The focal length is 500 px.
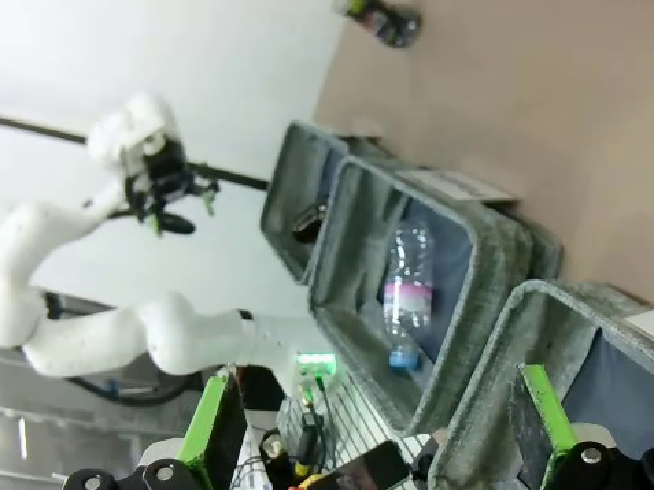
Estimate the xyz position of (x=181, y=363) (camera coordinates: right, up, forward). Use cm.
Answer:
(-29.4, -23.7, 95.4)

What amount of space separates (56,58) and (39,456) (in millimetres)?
2856

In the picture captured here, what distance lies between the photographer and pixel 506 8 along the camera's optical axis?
531 millimetres

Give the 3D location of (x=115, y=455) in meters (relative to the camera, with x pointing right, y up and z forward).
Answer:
(-1.532, -1.497, 3.135)

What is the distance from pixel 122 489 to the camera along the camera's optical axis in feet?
0.305

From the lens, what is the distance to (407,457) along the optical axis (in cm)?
75.6

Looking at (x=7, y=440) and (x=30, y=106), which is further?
(x=7, y=440)

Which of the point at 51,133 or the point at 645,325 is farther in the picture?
the point at 51,133

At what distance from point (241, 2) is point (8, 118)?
75.2 cm

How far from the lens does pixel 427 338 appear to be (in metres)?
0.571

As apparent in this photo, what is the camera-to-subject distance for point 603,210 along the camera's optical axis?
14.96 inches

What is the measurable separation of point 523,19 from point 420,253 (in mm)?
312

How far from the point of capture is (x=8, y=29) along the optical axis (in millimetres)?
1155

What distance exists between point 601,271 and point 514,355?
0.342 feet

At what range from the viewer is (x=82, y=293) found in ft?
5.708

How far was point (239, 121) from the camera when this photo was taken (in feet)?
4.766

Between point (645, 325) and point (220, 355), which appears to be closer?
point (645, 325)
